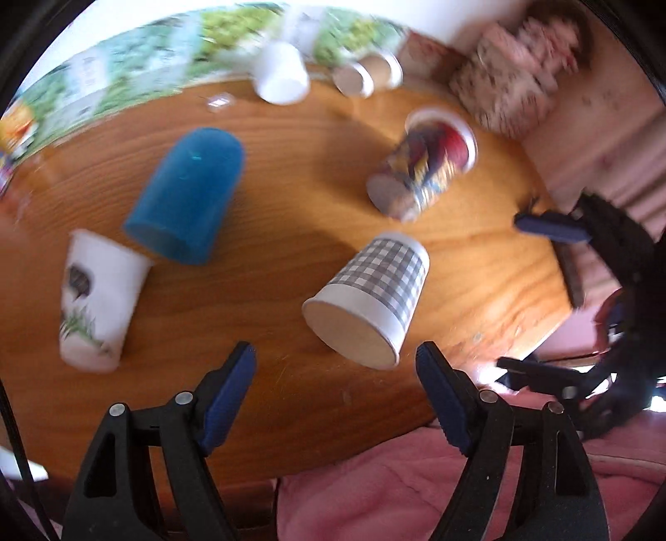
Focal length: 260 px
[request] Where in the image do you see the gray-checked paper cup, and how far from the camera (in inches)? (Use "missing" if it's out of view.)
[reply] <370, 300>, 5.6 inches
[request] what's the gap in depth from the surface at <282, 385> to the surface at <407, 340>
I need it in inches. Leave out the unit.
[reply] 1.5
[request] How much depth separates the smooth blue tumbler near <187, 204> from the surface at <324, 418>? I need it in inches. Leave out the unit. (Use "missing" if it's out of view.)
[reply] 1.2
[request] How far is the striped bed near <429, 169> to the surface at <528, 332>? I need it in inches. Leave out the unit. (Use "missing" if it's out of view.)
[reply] missing
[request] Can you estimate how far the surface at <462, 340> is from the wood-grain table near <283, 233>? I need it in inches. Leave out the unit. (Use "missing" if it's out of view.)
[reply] 7.9
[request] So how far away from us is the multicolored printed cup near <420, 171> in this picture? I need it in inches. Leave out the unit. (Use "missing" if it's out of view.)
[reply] 7.8
